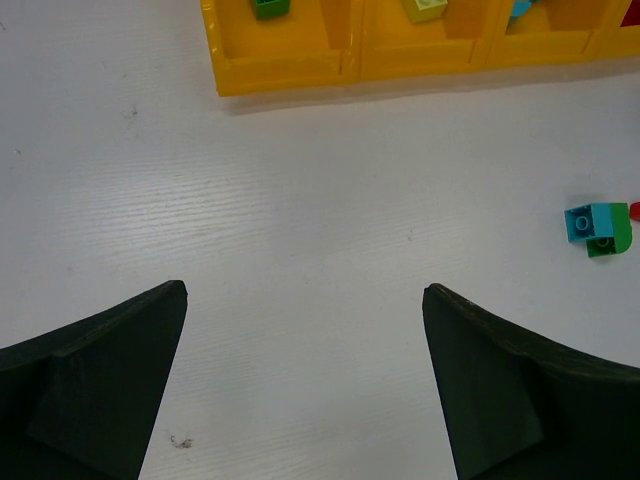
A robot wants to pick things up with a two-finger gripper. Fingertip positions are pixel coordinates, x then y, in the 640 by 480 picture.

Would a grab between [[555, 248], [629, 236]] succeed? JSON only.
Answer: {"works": true}

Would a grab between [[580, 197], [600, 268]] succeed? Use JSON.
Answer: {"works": true}

